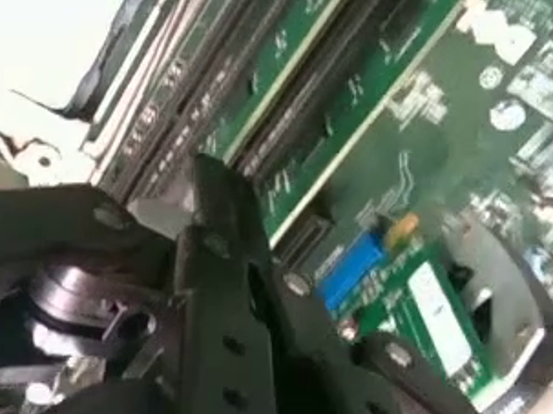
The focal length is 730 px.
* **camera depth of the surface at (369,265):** 20.6 cm
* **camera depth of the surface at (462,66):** 19.1 cm
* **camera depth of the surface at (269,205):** 18.8 cm
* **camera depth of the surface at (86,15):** 16.7 cm
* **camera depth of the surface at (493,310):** 16.2 cm
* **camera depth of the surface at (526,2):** 18.4 cm
